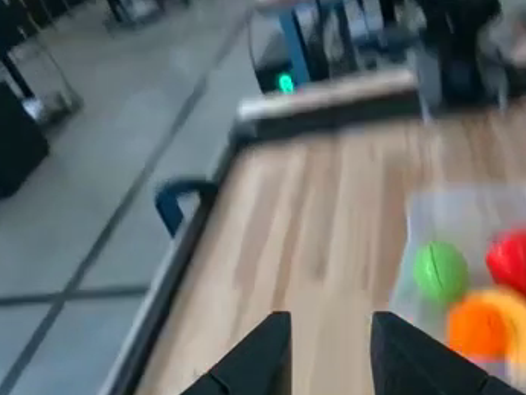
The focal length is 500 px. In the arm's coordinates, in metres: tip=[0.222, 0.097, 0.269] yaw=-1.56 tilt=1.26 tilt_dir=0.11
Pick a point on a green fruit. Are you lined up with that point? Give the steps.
Green fruit: at (438, 264)
Going straight down, the gripper lands: below the image
Gap right in the image ≈ 0.053 m
Gap up in the image ≈ 0.268 m
Image right, in the arm's axes = (cos(yaw), sin(yaw)) = (cos(-1.56), sin(-1.56)) = (0.011, -1.000)
Image up, in the arm's axes = (-sin(yaw), cos(yaw)) = (1.000, 0.011)
Move = gap right · image right + gap up · image up = 0.053 · (0.011, -1.000) + 0.268 · (1.000, 0.011) = (0.269, -0.050) m
New position = tip + move = (0.222, 0.097) + (0.269, -0.050) = (0.491, 0.047) m
Distance to move = √(0.269² + (-0.050)²) = 0.274 m
Lined up (within 0.02 m)? 0.274 ≥ 0.02, so no
